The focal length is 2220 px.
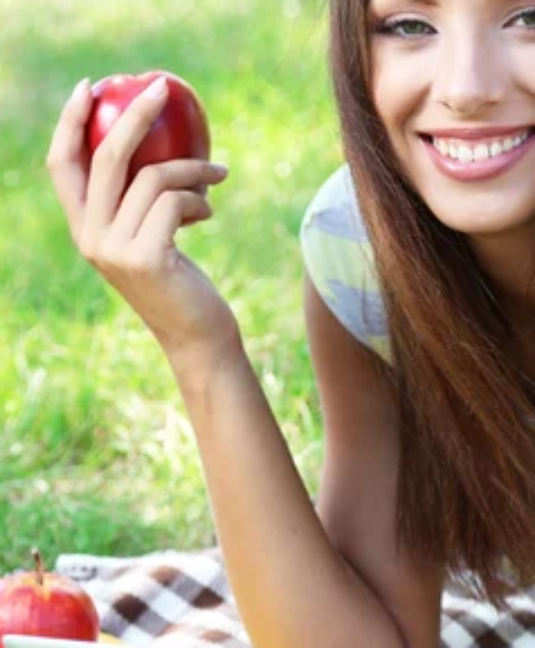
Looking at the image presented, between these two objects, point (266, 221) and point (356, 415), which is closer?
point (356, 415)

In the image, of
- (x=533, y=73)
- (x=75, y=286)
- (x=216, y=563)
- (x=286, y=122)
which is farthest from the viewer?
(x=286, y=122)

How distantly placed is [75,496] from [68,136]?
4.80 ft

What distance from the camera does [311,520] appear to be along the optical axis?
3054 millimetres

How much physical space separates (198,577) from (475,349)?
108 cm

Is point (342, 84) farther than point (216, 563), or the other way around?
point (216, 563)

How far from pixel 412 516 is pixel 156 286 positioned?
521 mm

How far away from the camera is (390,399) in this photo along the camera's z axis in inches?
124

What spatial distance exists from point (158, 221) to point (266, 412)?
0.31 m

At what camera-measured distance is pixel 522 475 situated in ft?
9.59

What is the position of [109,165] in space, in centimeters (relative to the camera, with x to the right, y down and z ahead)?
(-20, -20, 288)

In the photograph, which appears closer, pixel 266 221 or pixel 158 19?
pixel 266 221

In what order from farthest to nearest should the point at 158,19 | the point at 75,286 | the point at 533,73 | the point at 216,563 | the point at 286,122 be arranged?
1. the point at 158,19
2. the point at 286,122
3. the point at 75,286
4. the point at 216,563
5. the point at 533,73

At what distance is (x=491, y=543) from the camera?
3036mm

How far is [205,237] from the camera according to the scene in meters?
5.39

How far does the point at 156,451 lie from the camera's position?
14.3 feet

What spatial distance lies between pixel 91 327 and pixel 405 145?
7.58 feet

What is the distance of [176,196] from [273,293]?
2.16m

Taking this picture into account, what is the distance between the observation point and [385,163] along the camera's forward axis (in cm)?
281

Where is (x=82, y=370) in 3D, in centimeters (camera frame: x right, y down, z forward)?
(-39, 10, 469)

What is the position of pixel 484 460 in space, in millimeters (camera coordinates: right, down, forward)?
(288, 181, 2939)

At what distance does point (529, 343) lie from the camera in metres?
3.00

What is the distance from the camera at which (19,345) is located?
4812mm
